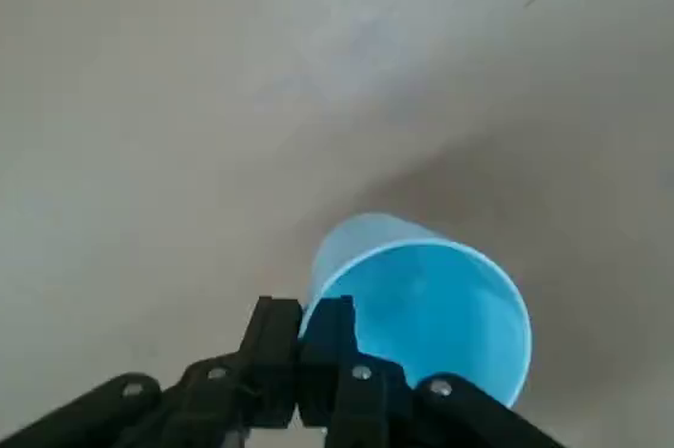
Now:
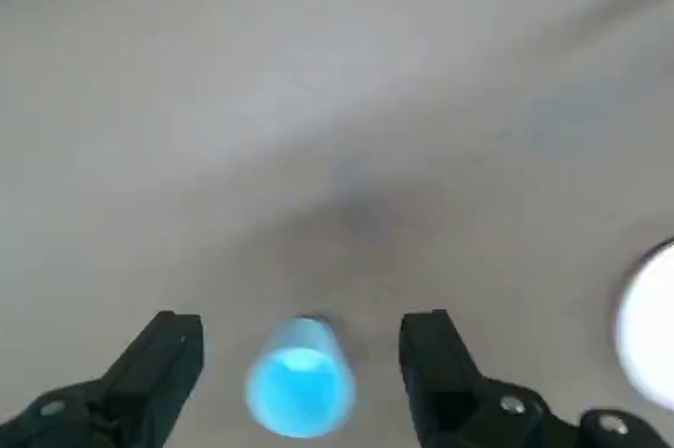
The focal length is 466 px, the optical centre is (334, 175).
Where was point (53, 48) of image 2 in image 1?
out of view
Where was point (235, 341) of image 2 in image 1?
[257, 241]
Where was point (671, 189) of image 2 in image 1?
out of view
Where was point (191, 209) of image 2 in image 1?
[191, 99]
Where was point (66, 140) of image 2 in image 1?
[57, 37]
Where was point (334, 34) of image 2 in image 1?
out of view
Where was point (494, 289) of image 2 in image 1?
[553, 166]
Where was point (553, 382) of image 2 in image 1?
[635, 276]
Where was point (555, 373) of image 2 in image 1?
[638, 265]
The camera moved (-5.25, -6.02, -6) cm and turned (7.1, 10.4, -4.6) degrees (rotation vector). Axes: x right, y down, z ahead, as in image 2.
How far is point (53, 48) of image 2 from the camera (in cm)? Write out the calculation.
Match in image 1: out of view, so can't triangulate
Depth by eye ≈ 40.1 cm
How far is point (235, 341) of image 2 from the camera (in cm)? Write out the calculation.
Match in image 1: (257, 241)
Lens distortion: small
Without the rotation = (257, 241) rotated by (-7.1, -10.4, 4.6) degrees = (155, 296)
Disparity in x = 155 - 235 = -80 px
Pixels from centre = 155 - 334 = -179 px
Depth = (focal length · move right - pixels from centre · move ahead) / disparity = (466 · (-5.25) - (-179) · (-6)) / (-80) = (-2446.5 - 1074) / (-80) = -3520.5 / (-80) = 44.0 cm
